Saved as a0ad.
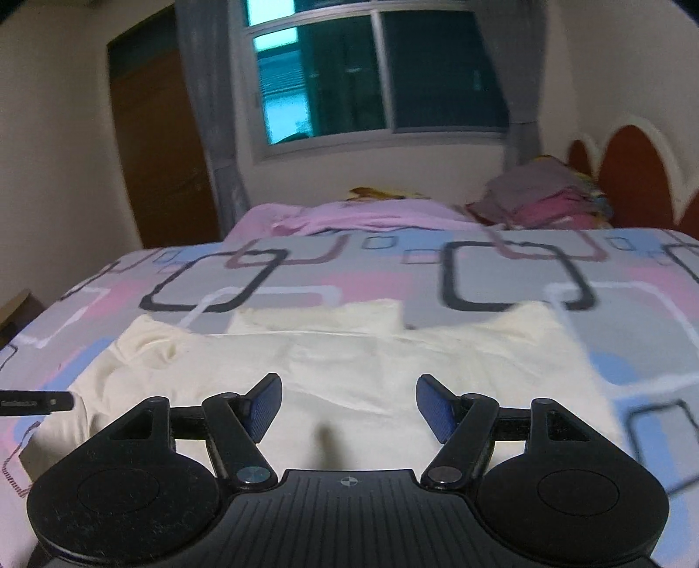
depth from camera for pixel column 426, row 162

Its depth is about 1802 mm.

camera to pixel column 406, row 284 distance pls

The camera is 511 mm from pixel column 406, row 284.

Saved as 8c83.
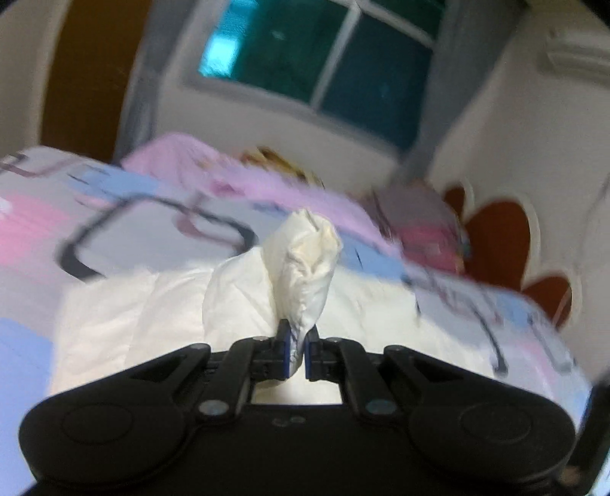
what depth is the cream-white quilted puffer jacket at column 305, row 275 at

I'd estimate 157 mm.

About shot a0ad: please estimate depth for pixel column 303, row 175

Depth: 1923 mm.

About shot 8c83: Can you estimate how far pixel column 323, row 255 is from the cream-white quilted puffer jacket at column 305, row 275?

Close to 19 mm.

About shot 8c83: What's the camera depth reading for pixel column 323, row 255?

About 167 mm from the camera.

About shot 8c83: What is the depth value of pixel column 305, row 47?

Close to 1431 mm.

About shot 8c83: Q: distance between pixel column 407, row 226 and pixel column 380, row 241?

722 mm

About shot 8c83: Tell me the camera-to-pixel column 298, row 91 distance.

The depth is 1596 mm.

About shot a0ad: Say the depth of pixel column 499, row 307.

It's 423 mm away.

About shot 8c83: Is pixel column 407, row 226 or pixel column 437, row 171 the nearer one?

Looks like pixel column 407, row 226.

